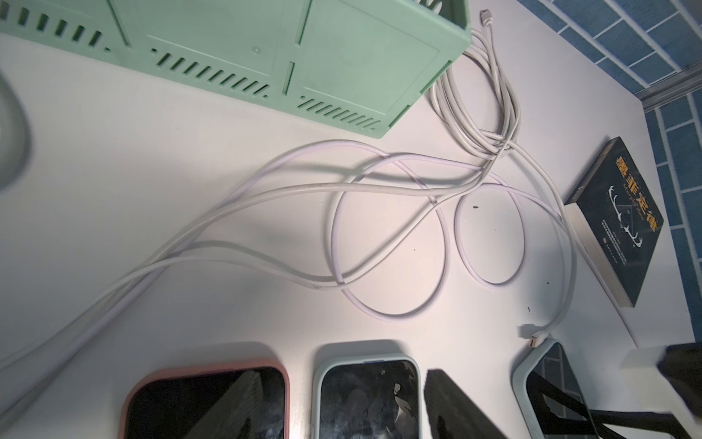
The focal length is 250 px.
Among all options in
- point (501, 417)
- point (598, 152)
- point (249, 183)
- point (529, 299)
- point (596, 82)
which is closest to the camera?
point (249, 183)

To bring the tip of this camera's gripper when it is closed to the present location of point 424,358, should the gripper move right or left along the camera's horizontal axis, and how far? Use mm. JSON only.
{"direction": "right", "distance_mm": 59}

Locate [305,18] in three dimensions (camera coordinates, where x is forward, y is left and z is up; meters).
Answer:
(0.111, 0.018, 0.090)

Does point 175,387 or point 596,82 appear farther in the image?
point 596,82

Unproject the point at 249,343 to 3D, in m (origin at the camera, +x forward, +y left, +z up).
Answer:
(0.136, 0.053, -0.058)

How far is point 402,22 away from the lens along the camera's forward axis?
11.2cm

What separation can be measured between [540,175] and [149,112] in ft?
1.223

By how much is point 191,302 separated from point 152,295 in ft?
0.058

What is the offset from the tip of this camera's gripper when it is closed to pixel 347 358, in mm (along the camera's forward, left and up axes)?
(57, -2, -23)

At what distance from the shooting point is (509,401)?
20.6 cm

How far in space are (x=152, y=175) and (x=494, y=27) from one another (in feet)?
1.323

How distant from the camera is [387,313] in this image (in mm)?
175

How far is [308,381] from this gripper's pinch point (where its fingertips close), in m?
0.064

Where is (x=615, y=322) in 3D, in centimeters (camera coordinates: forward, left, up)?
(30.0, -33.3, -10.4)

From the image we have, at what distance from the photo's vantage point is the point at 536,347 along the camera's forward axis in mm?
232

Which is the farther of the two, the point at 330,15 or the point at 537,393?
the point at 537,393

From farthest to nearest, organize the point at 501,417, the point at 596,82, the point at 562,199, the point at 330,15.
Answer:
the point at 596,82 → the point at 562,199 → the point at 501,417 → the point at 330,15

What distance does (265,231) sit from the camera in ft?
0.494

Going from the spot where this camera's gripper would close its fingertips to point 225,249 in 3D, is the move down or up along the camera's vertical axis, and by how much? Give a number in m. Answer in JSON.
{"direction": "up", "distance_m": 0.041}

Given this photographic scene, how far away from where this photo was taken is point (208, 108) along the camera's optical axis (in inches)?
5.89

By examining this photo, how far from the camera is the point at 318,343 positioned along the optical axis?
0.152 m

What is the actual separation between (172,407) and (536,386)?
0.269 metres

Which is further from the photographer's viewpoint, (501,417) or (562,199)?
(562,199)

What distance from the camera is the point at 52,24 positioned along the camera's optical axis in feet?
0.369

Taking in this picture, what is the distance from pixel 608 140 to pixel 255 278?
55.9 cm

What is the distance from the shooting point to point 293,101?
160mm

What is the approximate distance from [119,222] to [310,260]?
0.328ft
